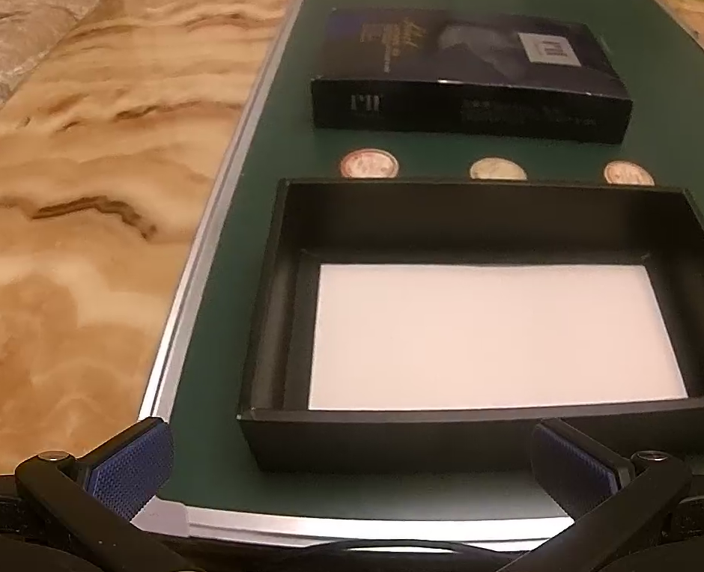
The distance between the camera and the spot at pixel x=50, y=254 comes out to 39.5cm.
By my estimate, the spot at pixel x=183, y=496 is 26.1cm from the camera.
The estimated depth of the spot at pixel x=225, y=489 from the camera is 26.3cm.
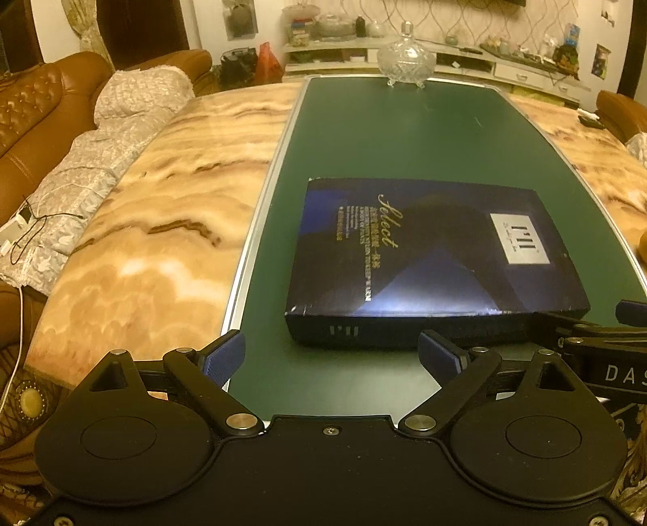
The distance between the camera and the spot at pixel x=240, y=230 comes out to 37.0cm.
By my estimate, the spot at pixel x=253, y=70 is 173.9cm from the camera.
The estimated depth of the spot at pixel x=132, y=55 from the camera is 167.5cm.
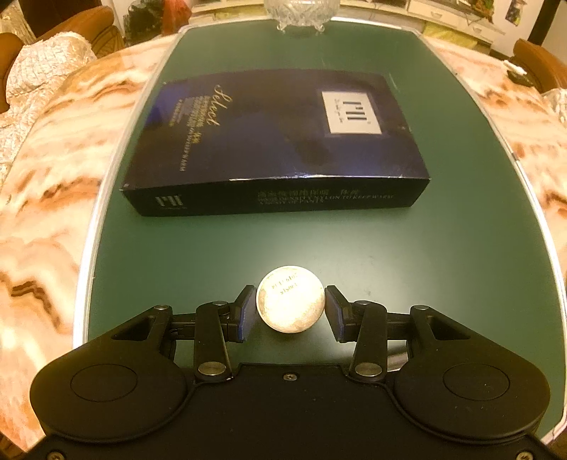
The distance between the camera and the spot at pixel x=376, y=164 comes out to 20.5cm.
By my estimate, the spot at pixel x=487, y=270 is 21.4cm from the camera.
The estimated depth of the spot at pixel x=113, y=244 from the camera is 22.1cm.
